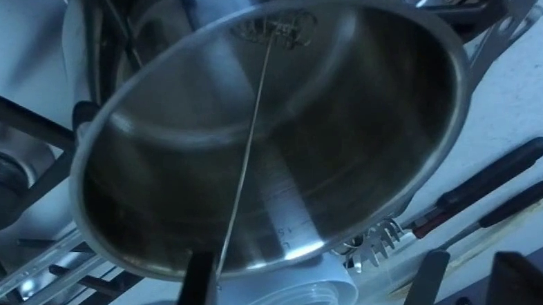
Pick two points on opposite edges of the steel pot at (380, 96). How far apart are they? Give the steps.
Real size ~ 15.9 cm
Opposite edges: (82, 230), (460, 41)
Size in pixels = sqrt((460 - 82)**2 + (230 - 41)**2) = 423 px
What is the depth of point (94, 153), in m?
0.24
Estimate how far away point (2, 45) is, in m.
0.32
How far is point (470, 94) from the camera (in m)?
0.21
